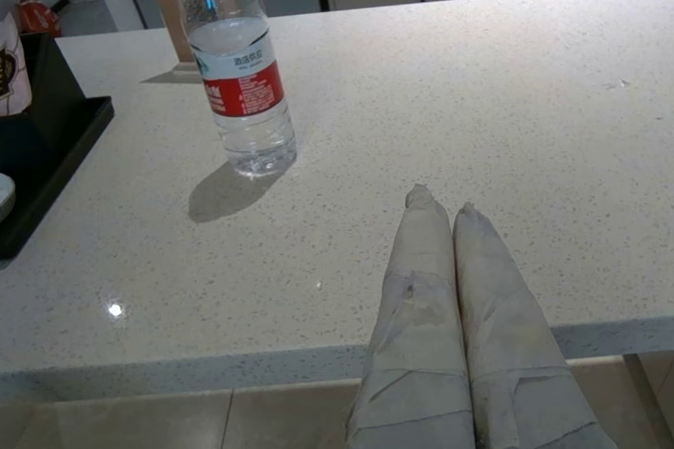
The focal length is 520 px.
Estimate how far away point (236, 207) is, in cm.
44.0
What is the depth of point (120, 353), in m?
0.338
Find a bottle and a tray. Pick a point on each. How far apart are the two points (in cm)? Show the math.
Bottle: at (239, 71), depth ≈ 40.4 cm
Tray: at (9, 177), depth ≈ 48.1 cm
Gap in the image plane ≈ 25.4 cm
Depth gap = 48.1 - 40.4 = 7.7 cm
Distance = √(gap in the image plane² + depth gap²) = √(25.4² + 7.7²) = 26.5 cm
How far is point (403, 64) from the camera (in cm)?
61.0
